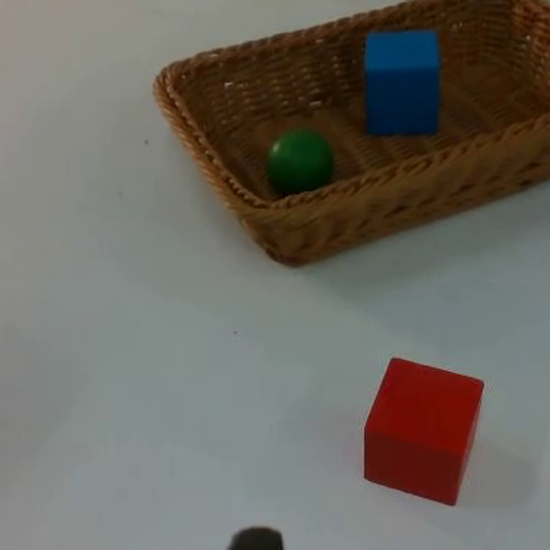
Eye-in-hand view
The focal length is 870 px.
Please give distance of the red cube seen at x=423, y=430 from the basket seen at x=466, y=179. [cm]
About 21.1 cm.

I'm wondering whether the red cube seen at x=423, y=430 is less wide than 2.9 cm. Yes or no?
No.

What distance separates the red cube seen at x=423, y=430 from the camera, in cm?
About 41.3 cm.

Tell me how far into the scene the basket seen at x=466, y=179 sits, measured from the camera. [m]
About 0.556 m.

